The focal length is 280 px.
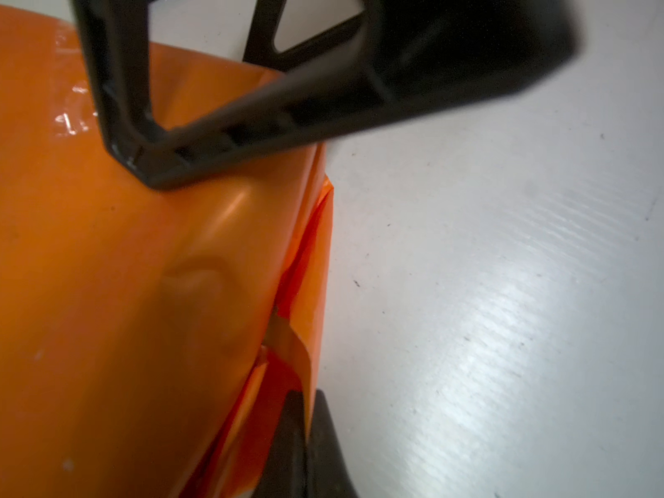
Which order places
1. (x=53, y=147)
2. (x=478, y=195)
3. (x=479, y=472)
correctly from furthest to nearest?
1. (x=478, y=195)
2. (x=479, y=472)
3. (x=53, y=147)

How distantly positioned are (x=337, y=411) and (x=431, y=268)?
77 millimetres

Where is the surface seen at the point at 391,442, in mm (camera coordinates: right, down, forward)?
(25, 79, 124)

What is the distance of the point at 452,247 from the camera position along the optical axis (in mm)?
143

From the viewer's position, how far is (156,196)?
0.071 m

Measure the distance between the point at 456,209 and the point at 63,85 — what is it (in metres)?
0.167

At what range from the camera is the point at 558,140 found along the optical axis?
155 mm

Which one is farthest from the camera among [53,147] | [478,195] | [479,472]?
[478,195]

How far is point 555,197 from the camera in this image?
0.483 feet

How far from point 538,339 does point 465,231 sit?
5.4 cm

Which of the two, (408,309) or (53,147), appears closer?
(53,147)

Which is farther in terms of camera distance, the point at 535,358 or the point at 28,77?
the point at 535,358

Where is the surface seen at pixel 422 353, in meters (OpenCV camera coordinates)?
(0.041, 0.045, 0.132)

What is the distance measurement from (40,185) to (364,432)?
0.476 ft

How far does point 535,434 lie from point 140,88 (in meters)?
0.178

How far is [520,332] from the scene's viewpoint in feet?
0.437

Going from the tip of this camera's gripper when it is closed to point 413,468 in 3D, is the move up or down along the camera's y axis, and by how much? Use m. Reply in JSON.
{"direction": "down", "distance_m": 0.037}

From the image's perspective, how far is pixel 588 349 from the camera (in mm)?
131

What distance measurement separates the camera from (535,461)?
0.399 ft

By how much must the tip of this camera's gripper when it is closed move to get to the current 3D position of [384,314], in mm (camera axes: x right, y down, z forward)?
(35, -22, 43)

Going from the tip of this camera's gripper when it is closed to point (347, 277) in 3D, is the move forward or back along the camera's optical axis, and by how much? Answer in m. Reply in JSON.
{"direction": "forward", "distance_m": 0.047}

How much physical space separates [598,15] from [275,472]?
0.262 m

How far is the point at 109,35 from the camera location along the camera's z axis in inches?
1.98

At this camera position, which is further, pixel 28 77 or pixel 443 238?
pixel 443 238

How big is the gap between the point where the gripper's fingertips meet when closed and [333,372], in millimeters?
39

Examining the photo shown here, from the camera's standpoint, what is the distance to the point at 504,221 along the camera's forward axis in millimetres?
145

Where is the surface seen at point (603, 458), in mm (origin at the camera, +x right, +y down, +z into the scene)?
(108, 78, 121)
